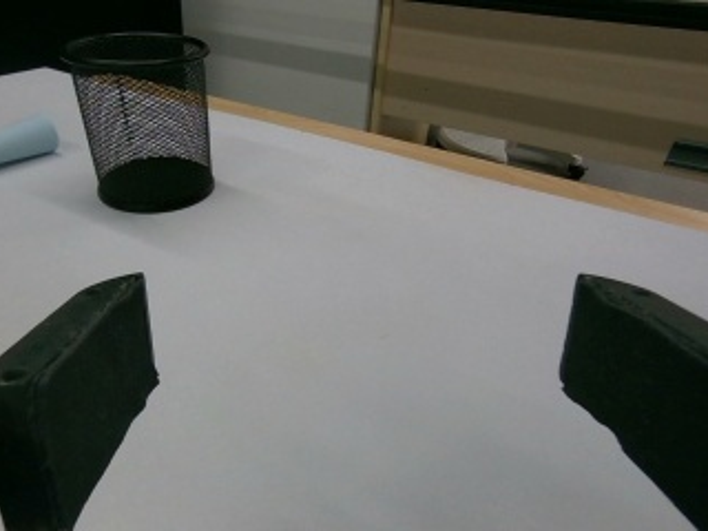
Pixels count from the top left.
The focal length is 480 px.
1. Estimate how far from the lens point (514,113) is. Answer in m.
1.37
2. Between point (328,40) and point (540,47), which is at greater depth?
point (328,40)
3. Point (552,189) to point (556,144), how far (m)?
1.02
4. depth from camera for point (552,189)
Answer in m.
0.45
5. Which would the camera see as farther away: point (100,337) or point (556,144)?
point (556,144)
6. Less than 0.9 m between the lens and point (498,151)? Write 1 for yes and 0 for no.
0
